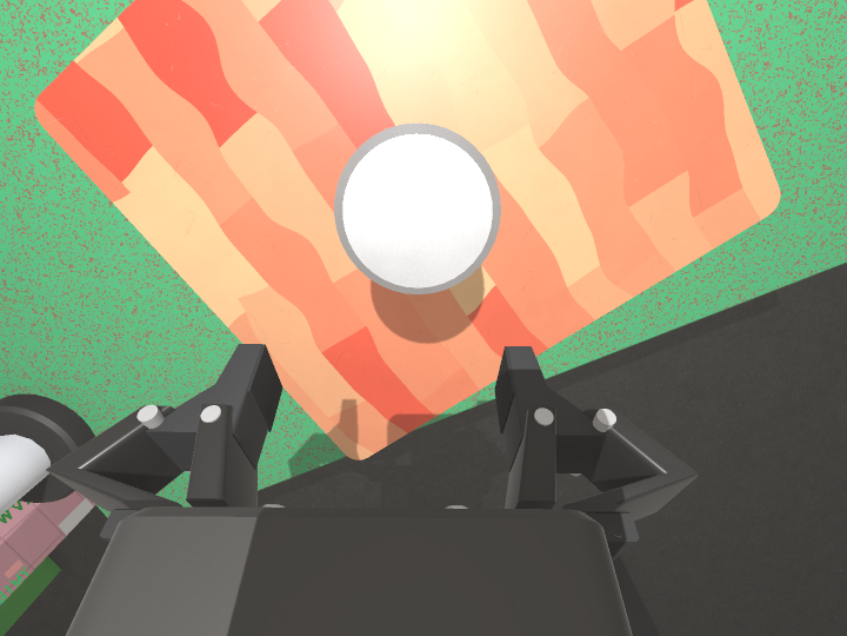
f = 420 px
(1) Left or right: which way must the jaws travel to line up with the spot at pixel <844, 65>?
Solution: right
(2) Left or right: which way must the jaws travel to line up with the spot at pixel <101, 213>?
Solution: left
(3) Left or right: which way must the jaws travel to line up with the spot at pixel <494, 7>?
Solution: right
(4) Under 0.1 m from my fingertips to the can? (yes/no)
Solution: yes
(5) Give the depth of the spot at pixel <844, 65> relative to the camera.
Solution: 0.255 m
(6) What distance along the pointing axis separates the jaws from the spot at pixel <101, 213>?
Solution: 0.165 m
